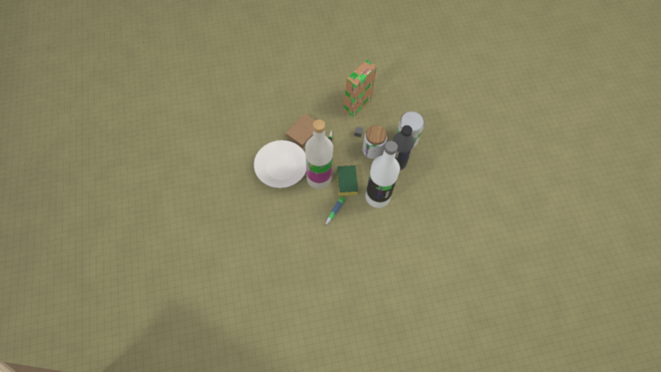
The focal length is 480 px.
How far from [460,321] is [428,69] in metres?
0.850

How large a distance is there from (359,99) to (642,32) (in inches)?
43.94

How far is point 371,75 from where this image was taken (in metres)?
1.459

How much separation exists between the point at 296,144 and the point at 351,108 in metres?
0.213

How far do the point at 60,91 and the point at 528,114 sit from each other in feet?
5.104

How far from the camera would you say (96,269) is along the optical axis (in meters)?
1.336

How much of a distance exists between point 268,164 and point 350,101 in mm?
325

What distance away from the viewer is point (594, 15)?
178.3cm

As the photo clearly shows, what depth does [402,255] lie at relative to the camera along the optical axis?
54.06 inches

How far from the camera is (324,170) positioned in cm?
135.4

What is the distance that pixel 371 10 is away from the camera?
1770 mm

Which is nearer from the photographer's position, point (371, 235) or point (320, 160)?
point (320, 160)

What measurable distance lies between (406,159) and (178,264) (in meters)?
0.726

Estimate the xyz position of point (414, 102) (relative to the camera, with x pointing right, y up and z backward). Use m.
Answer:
(0.280, 0.280, -1.600)

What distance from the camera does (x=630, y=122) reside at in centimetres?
158.3

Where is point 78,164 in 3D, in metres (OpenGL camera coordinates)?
(-0.776, 0.067, -1.475)

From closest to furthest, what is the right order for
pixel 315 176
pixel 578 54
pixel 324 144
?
pixel 324 144 → pixel 315 176 → pixel 578 54

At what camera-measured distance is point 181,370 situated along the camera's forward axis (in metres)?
1.229

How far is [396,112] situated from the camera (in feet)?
5.187

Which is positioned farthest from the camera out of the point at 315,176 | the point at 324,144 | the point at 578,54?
the point at 578,54

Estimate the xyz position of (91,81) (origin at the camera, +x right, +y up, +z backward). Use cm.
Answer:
(-80.1, 35.0, -160.8)

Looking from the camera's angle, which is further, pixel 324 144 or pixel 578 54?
pixel 578 54
